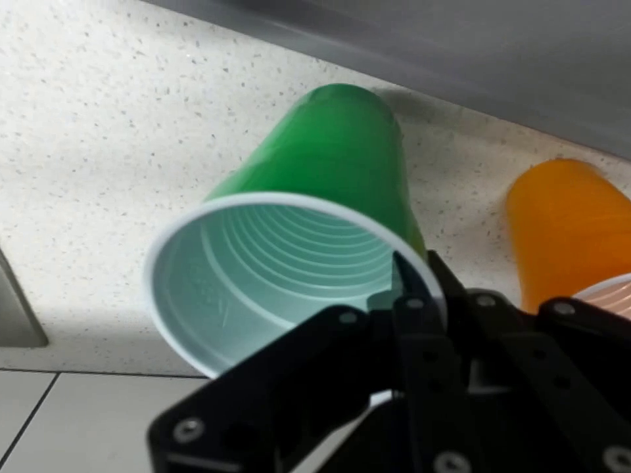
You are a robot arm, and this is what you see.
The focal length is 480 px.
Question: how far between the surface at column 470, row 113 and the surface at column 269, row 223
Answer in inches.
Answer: 5.4 inches

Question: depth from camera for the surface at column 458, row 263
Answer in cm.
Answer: 33.0 centimeters

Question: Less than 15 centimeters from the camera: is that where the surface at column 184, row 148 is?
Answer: no

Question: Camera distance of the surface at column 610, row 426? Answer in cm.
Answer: 7.4 centimeters

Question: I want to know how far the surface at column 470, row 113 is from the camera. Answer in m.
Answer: 0.264 meters

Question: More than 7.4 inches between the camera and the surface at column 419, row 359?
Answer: no

